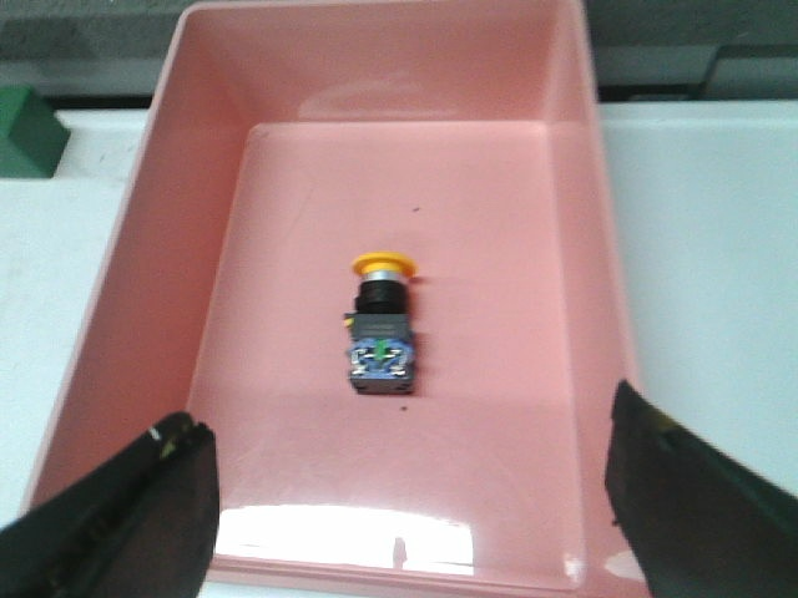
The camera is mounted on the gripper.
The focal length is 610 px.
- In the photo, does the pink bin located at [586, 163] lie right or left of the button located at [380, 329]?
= right
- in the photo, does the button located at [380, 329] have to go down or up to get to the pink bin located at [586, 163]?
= up
